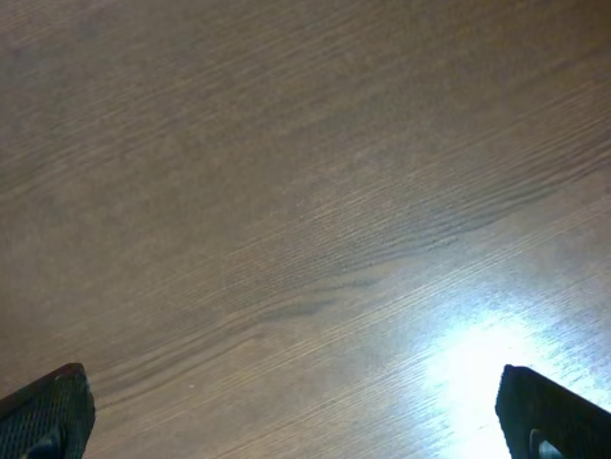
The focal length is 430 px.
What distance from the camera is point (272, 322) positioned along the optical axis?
13.13 inches

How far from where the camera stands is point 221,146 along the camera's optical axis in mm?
325

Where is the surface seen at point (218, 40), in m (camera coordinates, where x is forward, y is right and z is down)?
(0.322, -0.066, -0.144)

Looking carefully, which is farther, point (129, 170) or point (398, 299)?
point (398, 299)

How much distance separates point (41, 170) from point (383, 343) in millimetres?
294

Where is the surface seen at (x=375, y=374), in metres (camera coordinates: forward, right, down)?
(0.343, 0.056, 0.116)

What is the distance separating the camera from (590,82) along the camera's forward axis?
1.150 ft

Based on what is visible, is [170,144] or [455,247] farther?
[455,247]

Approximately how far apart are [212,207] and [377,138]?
5.49 inches

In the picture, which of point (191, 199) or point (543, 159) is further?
point (543, 159)

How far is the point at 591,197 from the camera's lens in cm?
35.4

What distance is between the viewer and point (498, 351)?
352 millimetres

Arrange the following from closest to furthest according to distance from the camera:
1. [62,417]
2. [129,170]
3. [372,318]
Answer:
[62,417] < [129,170] < [372,318]

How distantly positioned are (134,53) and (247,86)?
0.088 m

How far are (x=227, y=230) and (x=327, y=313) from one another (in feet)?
0.333

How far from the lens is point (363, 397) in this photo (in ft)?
1.124

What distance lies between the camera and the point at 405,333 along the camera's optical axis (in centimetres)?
34.4

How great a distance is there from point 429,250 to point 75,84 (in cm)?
29.9

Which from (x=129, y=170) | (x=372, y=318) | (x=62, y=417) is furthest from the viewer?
(x=372, y=318)

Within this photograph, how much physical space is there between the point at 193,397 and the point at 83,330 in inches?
3.89

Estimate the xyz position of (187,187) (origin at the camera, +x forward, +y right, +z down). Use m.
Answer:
(0.324, -0.090, -0.032)

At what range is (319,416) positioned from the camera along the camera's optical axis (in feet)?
1.116

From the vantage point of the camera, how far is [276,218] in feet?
1.086
